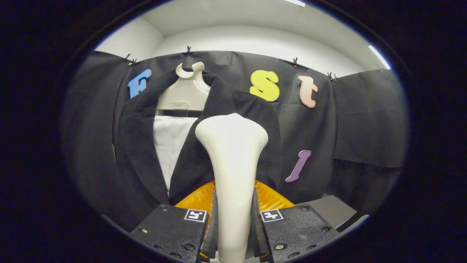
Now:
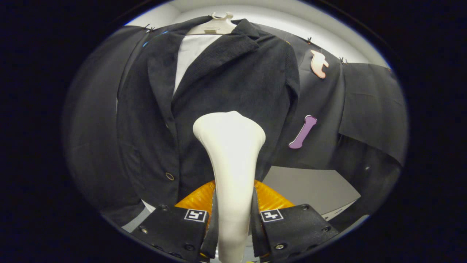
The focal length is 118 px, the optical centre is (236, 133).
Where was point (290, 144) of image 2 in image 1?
[287, 179]
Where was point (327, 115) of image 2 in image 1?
[322, 143]
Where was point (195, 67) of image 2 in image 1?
[177, 183]
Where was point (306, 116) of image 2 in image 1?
[300, 152]
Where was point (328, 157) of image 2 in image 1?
[326, 182]
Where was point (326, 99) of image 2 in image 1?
[318, 128]
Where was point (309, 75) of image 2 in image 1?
[299, 108]
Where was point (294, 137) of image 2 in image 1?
[290, 173]
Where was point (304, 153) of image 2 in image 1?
[302, 181]
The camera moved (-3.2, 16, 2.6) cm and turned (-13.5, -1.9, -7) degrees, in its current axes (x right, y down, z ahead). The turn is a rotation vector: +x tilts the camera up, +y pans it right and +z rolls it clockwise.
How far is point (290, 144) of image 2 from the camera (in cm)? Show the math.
Same point in image 1: (287, 179)
Lens distortion: too large to triangulate
Depth ≈ 79.4 cm
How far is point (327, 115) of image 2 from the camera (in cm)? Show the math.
Same point in image 1: (322, 143)
Lens distortion: too large to triangulate
Depth ≈ 70.8 cm
